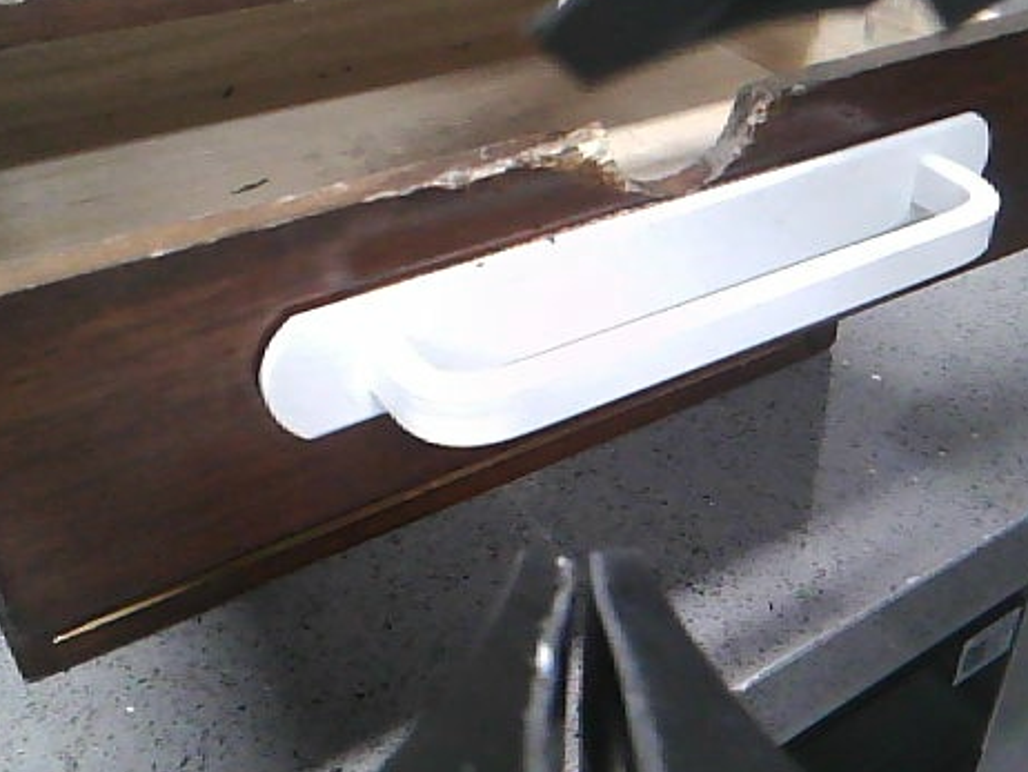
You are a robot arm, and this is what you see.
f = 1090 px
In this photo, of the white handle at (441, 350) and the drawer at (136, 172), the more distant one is the drawer.
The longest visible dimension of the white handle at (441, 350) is 18.2 centimeters.
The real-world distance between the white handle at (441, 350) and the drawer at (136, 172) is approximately 19.4 centimeters.
